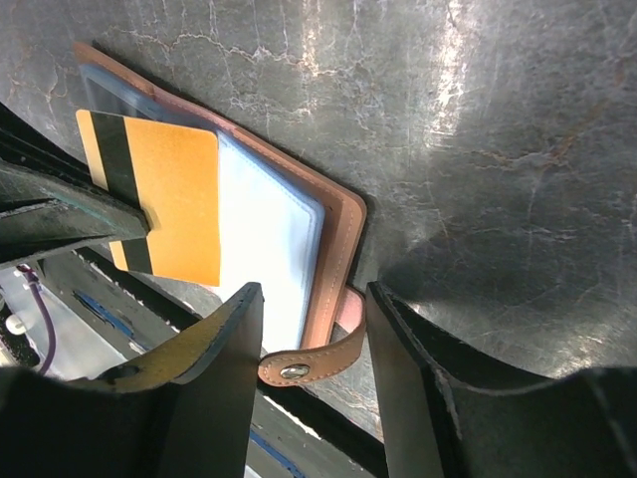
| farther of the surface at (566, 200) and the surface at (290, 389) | The surface at (290, 389) |
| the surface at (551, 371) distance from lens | 12 cm |
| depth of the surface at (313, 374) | 14 cm |
